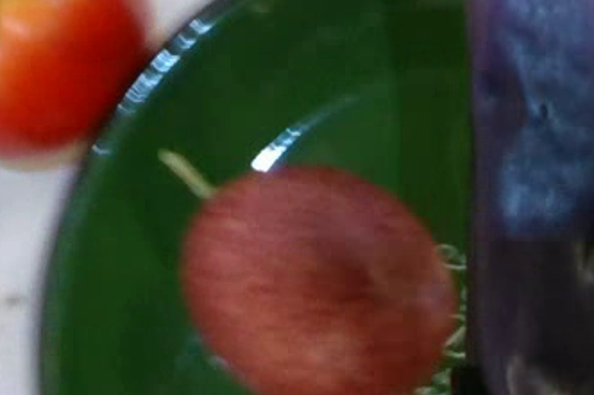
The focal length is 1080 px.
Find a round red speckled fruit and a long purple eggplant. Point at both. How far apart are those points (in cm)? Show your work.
Round red speckled fruit: pixel (321, 290), depth ≈ 24.0 cm
Long purple eggplant: pixel (575, 277), depth ≈ 15.7 cm
Difference across the image ≈ 4.2 cm
Depth difference = 24.0 - 15.7 = 8.3 cm
Total distance = √(difference across the image² + depth difference²) = √(4.2² + 8.3²) = 9.3 cm
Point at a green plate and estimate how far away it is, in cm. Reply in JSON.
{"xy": [328, 61], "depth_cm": 29.4}
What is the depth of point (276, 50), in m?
0.29
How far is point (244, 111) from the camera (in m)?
0.29
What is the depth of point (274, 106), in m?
0.29
